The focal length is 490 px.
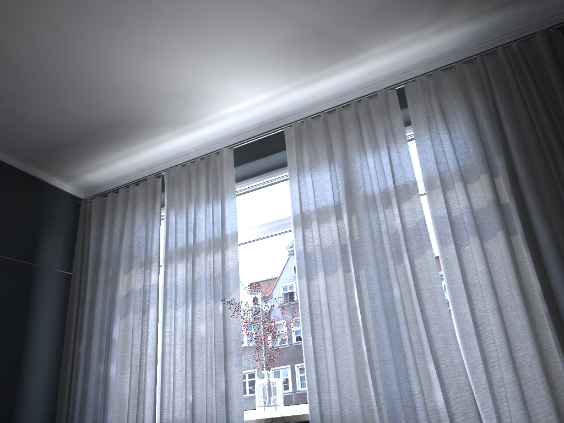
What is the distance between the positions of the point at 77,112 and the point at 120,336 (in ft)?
5.51

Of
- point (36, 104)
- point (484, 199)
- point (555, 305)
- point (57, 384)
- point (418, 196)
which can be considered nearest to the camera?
point (555, 305)

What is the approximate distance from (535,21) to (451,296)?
6.15ft

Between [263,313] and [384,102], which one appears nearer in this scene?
[384,102]

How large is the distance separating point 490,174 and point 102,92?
2591 millimetres

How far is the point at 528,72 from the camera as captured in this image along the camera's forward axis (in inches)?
111

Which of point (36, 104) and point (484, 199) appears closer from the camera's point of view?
point (484, 199)

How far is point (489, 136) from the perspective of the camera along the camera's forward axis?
2.84 meters

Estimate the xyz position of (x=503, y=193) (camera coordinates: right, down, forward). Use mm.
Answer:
(1202, -142, 2648)

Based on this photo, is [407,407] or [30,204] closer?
[407,407]

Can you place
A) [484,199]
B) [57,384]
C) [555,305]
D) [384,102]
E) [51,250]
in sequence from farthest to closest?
[51,250] > [57,384] > [384,102] > [484,199] > [555,305]

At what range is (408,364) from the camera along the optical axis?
2.58 meters

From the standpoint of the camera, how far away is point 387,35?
3.12m

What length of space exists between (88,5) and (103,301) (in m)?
2.16

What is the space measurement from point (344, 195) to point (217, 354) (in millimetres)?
1305

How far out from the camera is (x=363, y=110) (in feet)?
10.9

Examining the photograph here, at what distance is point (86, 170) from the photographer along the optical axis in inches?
170

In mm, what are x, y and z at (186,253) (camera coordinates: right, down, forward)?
(-695, 245, 3549)

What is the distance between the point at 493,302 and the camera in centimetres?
253

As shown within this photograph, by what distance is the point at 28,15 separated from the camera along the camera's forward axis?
109 inches

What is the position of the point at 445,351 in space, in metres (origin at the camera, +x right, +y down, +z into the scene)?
(0.83, 0.67, 2.49)

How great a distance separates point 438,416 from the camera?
2410 mm

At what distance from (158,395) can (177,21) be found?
7.85ft
